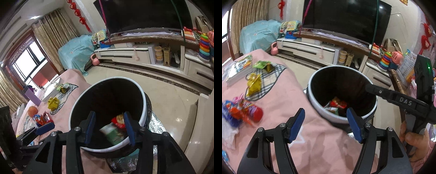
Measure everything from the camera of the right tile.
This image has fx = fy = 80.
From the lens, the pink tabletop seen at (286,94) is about 20.4 cm away.
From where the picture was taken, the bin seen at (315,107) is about 17.6 cm away.
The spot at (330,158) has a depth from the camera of 11.6 cm.
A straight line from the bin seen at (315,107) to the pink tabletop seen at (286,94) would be 9.1 cm long.
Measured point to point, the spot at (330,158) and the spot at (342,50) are 108.2 cm apart.
